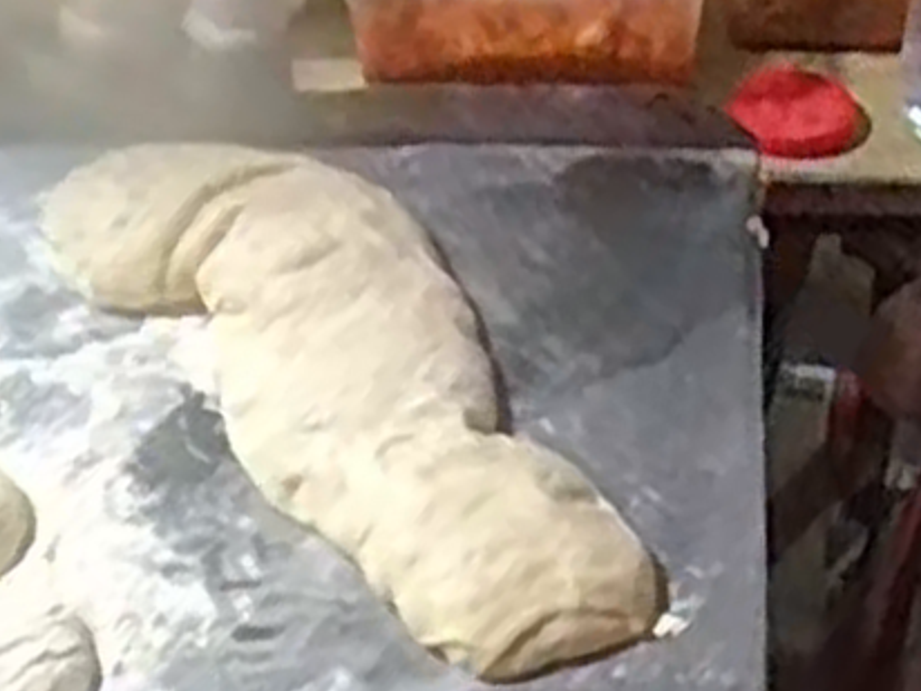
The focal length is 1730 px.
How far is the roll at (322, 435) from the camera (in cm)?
74.0
